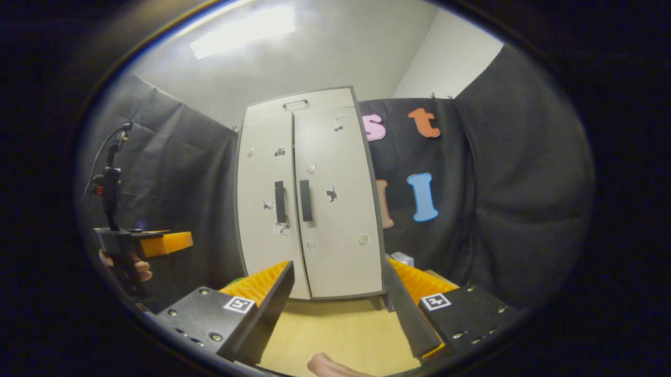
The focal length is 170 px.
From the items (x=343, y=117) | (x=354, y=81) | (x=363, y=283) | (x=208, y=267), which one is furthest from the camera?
(x=354, y=81)

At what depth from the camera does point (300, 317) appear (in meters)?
0.468

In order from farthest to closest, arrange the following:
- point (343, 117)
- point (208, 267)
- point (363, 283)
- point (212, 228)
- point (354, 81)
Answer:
point (354, 81), point (212, 228), point (208, 267), point (343, 117), point (363, 283)

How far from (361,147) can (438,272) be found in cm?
101.2

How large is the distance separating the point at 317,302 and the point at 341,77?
2342mm

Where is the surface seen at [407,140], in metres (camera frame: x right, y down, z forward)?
(0.442, -0.370, 0.933)

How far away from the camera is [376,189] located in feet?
1.727

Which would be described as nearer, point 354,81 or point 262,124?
point 262,124

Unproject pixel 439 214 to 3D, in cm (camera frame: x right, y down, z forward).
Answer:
(62.3, 15.5, 87.1)

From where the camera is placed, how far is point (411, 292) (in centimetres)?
8.1

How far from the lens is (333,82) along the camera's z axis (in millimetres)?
1646

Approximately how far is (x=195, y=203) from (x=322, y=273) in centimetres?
112.4

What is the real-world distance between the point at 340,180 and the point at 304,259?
1.054 feet

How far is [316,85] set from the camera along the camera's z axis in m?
1.668

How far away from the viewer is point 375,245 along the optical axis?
497 millimetres

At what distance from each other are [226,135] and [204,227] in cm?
84.8

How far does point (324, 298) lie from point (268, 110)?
35.45 inches

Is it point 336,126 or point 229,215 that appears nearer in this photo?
point 336,126

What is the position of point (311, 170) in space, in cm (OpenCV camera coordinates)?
(-8.5, -8.3, 55.2)

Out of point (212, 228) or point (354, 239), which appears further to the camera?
point (212, 228)

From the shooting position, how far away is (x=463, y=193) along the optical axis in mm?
830

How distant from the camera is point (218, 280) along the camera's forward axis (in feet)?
2.605

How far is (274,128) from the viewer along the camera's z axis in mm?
601
